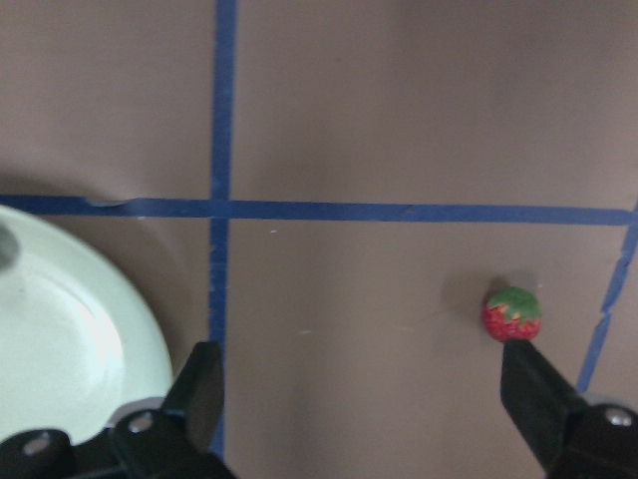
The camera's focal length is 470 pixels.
In a left-right mirrored copy of this photo, which side shows the strawberry near column 512, row 313, right or left?
A. left B. right
-> A.
With the camera held level facing north, which way from centre lies the plate near column 83, row 346, west or east?
A. west B. east
-> A.
